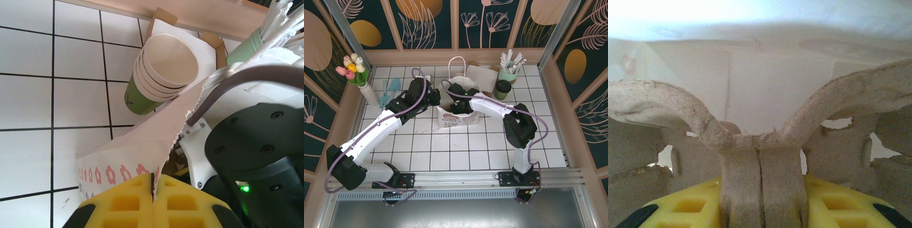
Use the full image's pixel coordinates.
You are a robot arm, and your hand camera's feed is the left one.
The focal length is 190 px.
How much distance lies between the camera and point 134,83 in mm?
302

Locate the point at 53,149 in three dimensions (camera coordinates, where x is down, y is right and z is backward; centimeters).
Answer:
(5.6, -16.0, -30.4)

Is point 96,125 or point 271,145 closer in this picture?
point 271,145

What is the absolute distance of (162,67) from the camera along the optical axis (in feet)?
1.10

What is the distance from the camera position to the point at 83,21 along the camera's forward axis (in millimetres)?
423

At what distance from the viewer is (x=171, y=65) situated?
0.32m

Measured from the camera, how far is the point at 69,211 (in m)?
0.28

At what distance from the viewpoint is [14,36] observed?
0.35 meters

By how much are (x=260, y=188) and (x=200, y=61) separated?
0.44 m

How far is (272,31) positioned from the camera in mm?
373

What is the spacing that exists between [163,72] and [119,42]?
6.72 inches

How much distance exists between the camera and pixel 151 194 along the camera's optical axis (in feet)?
0.23

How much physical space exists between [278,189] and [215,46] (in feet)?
1.67

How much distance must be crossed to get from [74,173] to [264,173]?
11.29 inches

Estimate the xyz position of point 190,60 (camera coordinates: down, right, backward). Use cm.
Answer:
(-8.5, 6.2, -29.2)

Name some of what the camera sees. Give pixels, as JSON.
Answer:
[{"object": "single white paper bag", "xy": [142, 147]}]

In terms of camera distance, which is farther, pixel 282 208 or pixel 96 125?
pixel 96 125

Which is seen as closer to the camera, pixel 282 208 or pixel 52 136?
pixel 282 208
